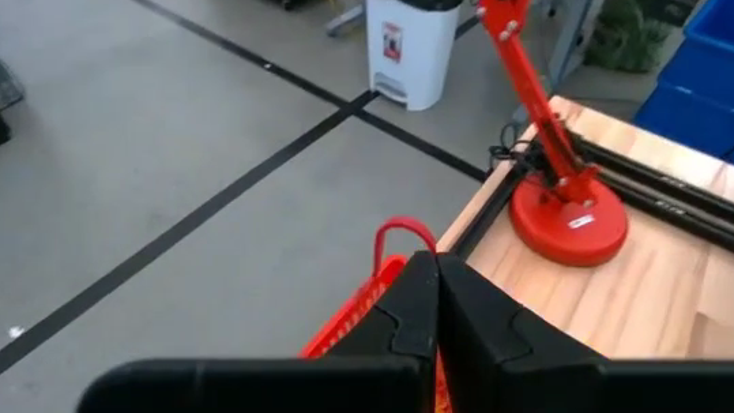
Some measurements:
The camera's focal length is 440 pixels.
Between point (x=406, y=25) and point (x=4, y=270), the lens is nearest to point (x=4, y=270).
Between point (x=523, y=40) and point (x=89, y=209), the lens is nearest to point (x=89, y=209).
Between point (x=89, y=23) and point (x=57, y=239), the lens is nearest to point (x=57, y=239).
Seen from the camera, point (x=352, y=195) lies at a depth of 1.78 m.
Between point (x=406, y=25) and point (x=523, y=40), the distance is 0.99 m.
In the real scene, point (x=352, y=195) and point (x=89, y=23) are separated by 2.09 m, point to point.
